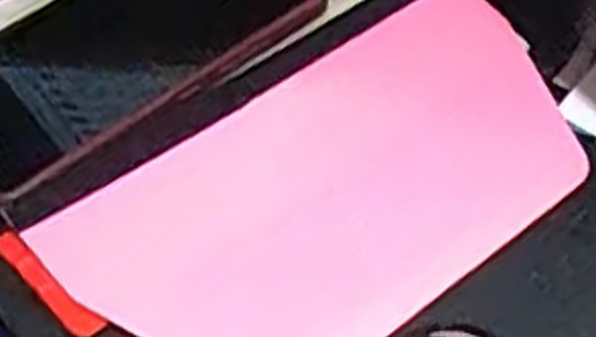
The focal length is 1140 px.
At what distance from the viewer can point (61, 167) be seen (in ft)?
1.52

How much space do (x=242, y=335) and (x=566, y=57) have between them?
0.21 meters

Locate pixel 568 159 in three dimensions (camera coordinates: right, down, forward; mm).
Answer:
(115, -4, 479)

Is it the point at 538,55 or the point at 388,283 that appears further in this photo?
the point at 538,55

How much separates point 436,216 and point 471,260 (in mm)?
23

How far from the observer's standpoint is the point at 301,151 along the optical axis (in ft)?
1.51

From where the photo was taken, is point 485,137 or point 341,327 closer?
point 341,327

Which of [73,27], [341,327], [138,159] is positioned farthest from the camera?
[73,27]

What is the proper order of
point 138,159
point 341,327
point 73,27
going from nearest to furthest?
point 341,327, point 138,159, point 73,27

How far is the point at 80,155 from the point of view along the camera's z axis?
46.5 centimetres

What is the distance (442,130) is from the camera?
1.575 ft

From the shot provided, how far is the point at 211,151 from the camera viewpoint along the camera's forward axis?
1.520 feet

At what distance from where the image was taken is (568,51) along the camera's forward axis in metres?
0.52

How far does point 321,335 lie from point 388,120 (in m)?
0.10

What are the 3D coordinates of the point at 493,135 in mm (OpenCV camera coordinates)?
(83, -14, 482)

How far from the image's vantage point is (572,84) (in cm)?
51.4

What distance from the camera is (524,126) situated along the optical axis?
48.6 centimetres

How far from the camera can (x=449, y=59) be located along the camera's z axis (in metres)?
0.51

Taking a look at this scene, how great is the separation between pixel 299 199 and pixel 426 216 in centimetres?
5.2

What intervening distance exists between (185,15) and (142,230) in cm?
17.1

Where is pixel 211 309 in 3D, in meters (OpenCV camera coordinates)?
(-0.031, 0.052, 0.425)

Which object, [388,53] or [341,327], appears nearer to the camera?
[341,327]

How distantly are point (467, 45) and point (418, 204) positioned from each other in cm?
9.3
